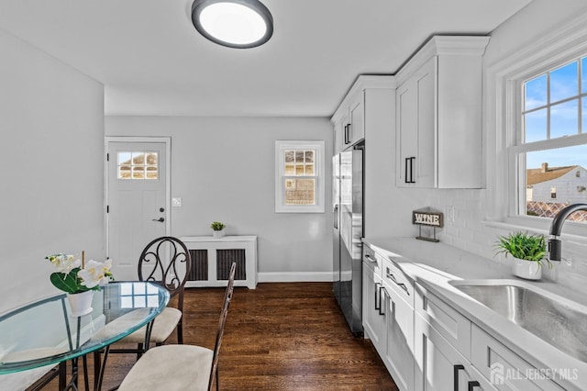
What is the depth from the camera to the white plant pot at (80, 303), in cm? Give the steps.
Edges: (80, 292), (80, 316)
True size parallel to the image plane: about 12.9 cm
Apparent size = 316 - 292 = 24 px
Focal length: about 290 px
Distance = focal length * true size / apparent size = 290 * 12.9 / 24 = 155.9 cm
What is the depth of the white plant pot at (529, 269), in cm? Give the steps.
Edges: (512, 266), (542, 271)
True size parallel to the image plane: about 15.9 cm
Apparent size = sqrt((542 - 512)^2 + (271 - 266)^2) = 30 px
Distance = focal length * true size / apparent size = 290 * 15.9 / 30 = 153.7 cm
